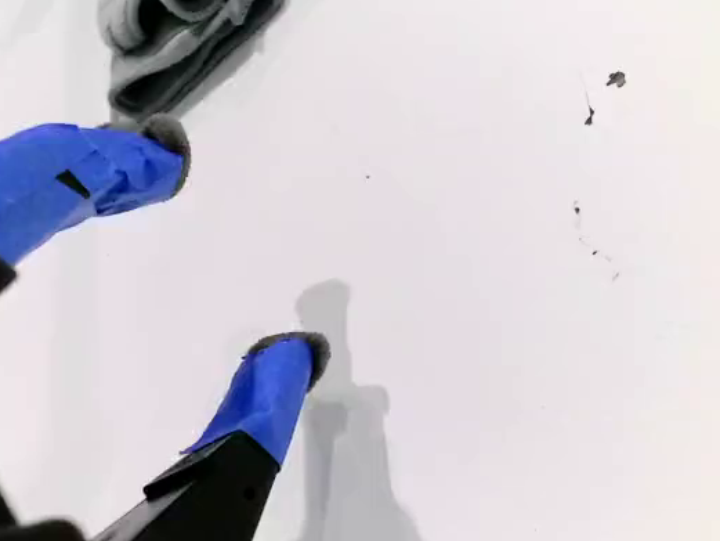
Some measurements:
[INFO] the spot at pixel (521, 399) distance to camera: 11.7 centimeters
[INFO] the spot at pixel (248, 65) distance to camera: 20.9 centimeters
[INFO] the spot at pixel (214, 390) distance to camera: 17.2 centimeters
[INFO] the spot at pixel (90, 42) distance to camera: 32.6 centimeters
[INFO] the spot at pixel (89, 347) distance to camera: 22.5 centimeters
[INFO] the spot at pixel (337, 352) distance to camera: 15.0 centimeters
